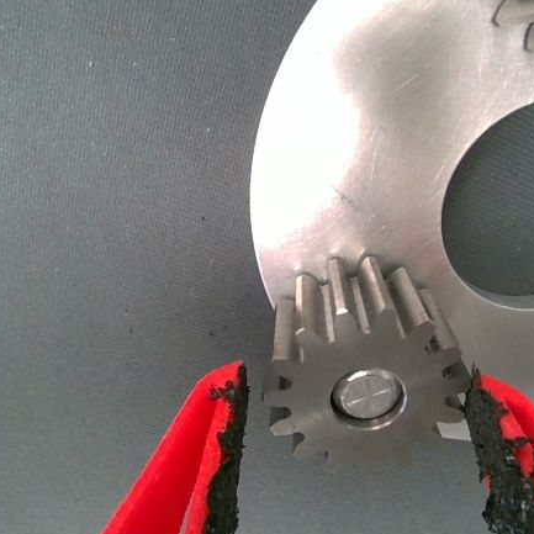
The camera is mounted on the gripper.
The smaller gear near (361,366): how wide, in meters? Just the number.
0.037
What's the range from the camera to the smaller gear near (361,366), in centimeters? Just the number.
9.1
